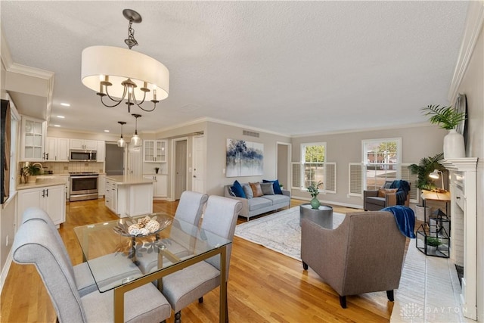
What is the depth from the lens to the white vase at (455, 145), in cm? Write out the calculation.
Opposite edges: (454, 128), (454, 158)
Physical size parallel to the image plane ≈ 29.2 cm
Size in the image = 158 − 128 = 30 px
Focal length ≈ 200 px
Depth = focal length × physical size ÷ size in the image = 200 × 29.2 ÷ 30 = 194.7 cm
